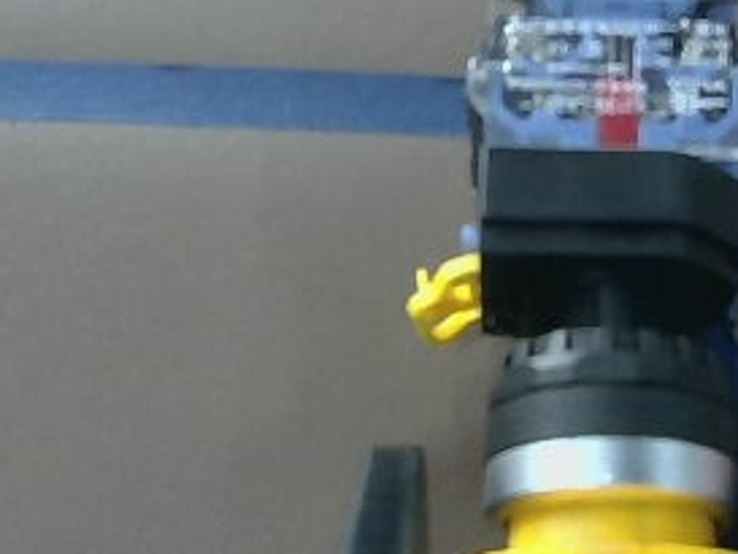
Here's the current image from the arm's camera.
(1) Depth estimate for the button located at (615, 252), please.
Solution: 14 centimetres
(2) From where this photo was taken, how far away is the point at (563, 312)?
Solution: 15 centimetres
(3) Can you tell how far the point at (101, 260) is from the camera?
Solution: 18 centimetres
